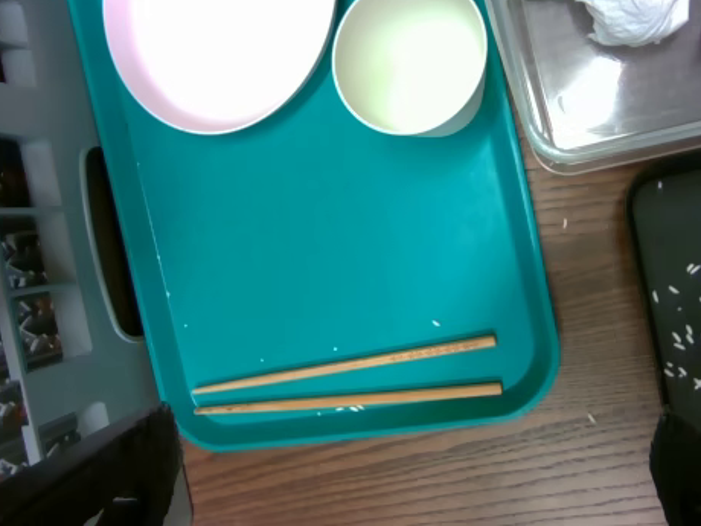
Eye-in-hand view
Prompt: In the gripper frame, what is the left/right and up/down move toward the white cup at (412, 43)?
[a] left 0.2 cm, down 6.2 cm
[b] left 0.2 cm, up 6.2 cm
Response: [b] left 0.2 cm, up 6.2 cm

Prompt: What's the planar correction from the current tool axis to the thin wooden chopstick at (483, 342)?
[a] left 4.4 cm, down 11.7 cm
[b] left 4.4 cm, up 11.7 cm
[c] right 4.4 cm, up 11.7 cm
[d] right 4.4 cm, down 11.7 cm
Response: [d] right 4.4 cm, down 11.7 cm

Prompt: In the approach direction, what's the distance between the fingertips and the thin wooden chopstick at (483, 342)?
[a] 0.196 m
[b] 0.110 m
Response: [a] 0.196 m

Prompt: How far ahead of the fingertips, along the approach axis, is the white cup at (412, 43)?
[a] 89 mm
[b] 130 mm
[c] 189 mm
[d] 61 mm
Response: [c] 189 mm

